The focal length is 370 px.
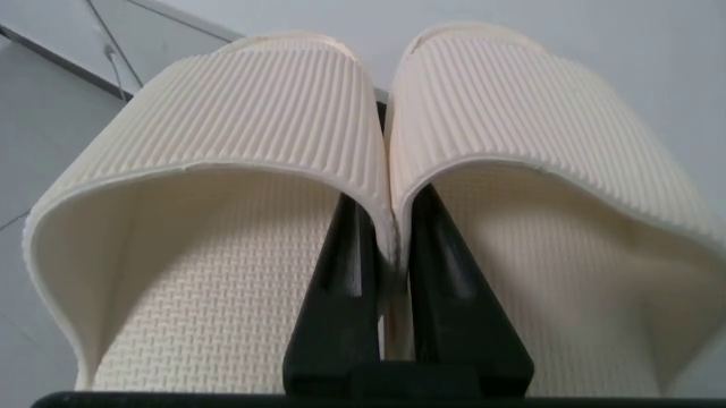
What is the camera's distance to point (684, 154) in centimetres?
35.8

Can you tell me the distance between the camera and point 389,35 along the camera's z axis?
0.421 metres

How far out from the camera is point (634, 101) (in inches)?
13.65

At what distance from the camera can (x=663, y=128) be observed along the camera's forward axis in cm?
35.1

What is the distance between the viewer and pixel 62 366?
874 millimetres

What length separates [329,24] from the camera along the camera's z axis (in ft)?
1.458

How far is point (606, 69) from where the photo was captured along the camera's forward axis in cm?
34.1
